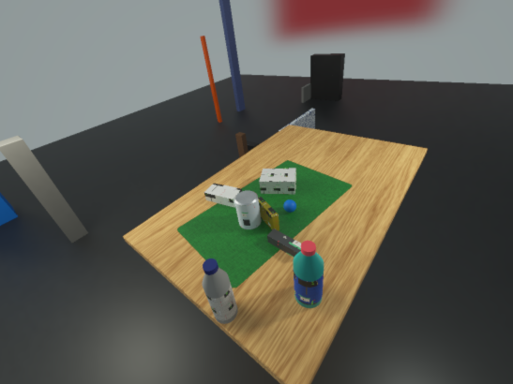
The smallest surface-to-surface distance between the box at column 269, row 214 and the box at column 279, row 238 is 1.0 cm.
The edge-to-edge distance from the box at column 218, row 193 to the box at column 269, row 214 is 9.8 cm.
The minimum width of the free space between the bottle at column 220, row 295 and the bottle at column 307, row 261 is 14.1 cm.
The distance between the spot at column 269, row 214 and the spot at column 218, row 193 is 25.0 cm.
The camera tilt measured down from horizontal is 37 deg.
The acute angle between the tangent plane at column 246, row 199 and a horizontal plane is 2 deg.
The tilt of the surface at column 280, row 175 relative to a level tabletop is 0 deg.
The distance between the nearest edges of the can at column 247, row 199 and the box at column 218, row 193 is 6.6 cm.
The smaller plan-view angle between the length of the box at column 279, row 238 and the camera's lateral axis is 42 deg.
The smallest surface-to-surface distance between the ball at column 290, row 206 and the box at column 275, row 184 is 7.1 cm.
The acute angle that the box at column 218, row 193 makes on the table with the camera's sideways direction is 27 deg.
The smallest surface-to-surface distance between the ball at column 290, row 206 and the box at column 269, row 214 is 5.9 cm.
